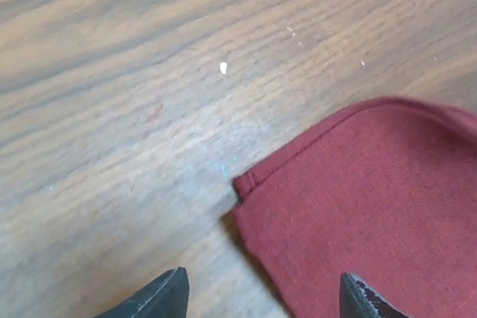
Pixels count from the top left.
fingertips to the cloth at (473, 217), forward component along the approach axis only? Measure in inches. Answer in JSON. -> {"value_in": 4.2}
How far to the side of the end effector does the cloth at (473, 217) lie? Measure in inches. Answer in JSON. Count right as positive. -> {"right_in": 5.2}
